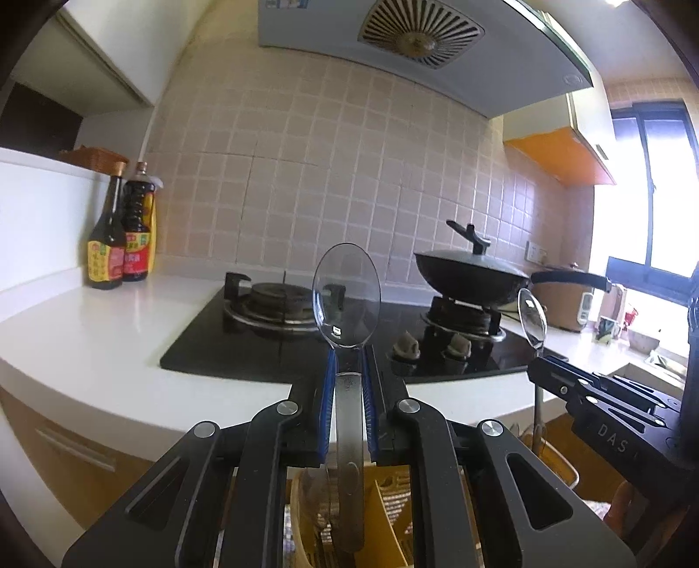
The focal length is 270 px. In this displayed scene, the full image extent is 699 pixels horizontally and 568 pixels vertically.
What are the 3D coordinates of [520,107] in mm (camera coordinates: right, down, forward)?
(596, -638, 631)

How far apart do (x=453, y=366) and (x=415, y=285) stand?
50.9 cm

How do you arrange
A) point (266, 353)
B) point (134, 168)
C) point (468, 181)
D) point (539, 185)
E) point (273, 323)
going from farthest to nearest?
point (539, 185) > point (468, 181) > point (134, 168) > point (273, 323) > point (266, 353)

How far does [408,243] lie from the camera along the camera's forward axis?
0.814 metres

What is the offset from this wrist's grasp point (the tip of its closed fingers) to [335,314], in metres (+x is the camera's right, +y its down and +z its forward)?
(-0.007, -0.023, 0.004)

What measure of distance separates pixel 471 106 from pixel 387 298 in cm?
78.4

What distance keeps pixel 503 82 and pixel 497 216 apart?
510mm

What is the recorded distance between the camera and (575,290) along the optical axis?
741mm

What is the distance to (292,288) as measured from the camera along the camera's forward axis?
0.511 metres

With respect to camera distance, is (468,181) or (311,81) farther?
(468,181)

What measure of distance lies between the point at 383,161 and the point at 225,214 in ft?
1.586

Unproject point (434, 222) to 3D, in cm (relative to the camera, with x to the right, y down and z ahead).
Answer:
(27.1, -21.8, 82.1)

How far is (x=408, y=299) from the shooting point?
2.719 feet

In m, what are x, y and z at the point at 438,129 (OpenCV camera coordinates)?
(0.297, -0.540, 0.756)

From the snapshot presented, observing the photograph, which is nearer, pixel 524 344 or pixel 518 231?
pixel 524 344

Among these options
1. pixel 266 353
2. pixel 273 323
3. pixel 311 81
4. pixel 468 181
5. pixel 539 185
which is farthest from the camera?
pixel 539 185

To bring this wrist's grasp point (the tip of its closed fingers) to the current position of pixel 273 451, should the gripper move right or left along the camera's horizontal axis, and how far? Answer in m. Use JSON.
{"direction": "left", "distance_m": 0.020}

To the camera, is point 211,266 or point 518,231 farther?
point 518,231

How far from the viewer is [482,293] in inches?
19.46

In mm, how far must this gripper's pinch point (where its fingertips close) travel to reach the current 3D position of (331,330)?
17

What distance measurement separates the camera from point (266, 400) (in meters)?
0.226

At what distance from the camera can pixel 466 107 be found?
29.92 inches

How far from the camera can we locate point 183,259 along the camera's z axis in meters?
0.644

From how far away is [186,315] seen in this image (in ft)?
1.249

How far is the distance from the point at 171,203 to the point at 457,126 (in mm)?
959

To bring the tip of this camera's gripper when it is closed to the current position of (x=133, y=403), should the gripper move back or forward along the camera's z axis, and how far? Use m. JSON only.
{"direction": "forward", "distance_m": 0.026}

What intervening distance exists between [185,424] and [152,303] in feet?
1.101
